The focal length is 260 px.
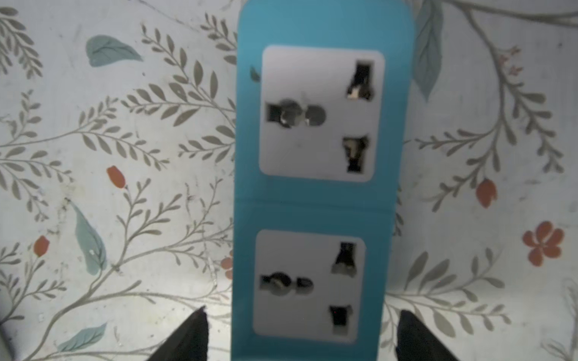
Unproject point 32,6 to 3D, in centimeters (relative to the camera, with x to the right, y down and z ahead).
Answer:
(-10.3, -6.6, 10.9)

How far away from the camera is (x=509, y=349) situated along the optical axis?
0.107 metres

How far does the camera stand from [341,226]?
0.252 feet

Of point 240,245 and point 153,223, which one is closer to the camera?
point 240,245

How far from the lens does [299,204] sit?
0.253 feet

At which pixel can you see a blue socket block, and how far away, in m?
(322, 205), 0.076 m

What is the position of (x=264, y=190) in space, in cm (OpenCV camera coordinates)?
(-0.7, 0.3, 7.8)

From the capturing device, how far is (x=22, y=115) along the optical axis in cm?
11.6

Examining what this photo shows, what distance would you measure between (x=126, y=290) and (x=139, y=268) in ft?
0.042

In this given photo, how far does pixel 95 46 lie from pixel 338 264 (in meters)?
0.124

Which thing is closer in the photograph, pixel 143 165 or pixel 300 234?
pixel 300 234

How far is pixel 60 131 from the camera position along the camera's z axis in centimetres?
11.5

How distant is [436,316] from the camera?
0.356 ft

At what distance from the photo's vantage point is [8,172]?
0.121 m

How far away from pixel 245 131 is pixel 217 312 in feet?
0.281

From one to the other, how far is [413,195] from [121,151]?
0.124 meters

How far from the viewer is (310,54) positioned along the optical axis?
0.070 m

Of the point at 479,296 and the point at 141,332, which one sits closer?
the point at 479,296
